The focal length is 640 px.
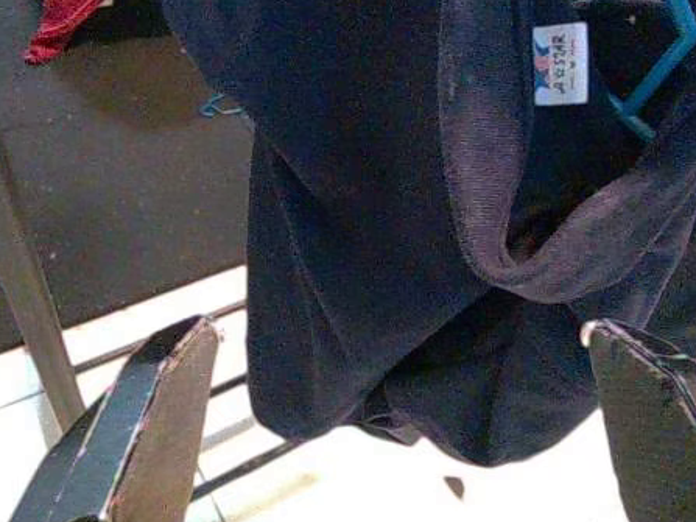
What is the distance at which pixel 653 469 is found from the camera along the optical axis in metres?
0.087

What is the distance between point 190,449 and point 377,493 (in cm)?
87.4

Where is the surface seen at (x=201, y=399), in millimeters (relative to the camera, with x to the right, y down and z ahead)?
(-23, 22, 100)

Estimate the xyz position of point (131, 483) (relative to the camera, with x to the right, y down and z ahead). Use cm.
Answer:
(-2.4, 2.5, 7.2)

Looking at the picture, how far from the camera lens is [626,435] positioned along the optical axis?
9.6 cm

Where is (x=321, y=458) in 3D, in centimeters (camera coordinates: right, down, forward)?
(-3.9, 28.7, 92.8)

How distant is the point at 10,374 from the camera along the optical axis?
92.2 cm

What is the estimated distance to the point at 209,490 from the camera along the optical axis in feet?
2.845

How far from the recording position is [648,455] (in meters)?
0.089

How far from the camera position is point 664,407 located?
0.084 m

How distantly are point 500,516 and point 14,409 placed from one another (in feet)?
2.314

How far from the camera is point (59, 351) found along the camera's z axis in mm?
348

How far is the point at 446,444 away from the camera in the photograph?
1.428 feet

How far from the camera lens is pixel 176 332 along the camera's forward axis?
9.7cm
